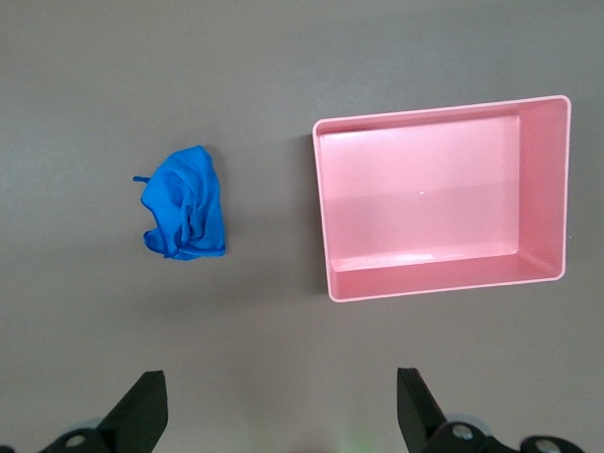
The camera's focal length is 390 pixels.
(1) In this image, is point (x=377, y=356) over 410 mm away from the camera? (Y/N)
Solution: Y
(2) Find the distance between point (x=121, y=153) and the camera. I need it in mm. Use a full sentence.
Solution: The camera is separated from point (x=121, y=153) by 595 mm.
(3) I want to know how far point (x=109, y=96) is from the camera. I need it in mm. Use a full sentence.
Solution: Relative to the camera, point (x=109, y=96) sits at a depth of 577 mm.
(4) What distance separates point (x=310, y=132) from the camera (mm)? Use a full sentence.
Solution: The range from the camera to point (x=310, y=132) is 582 mm.
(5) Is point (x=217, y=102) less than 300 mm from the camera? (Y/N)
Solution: N
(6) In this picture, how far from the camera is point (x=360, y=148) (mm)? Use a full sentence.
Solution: Along the camera's viewing axis, point (x=360, y=148) is 585 mm out.
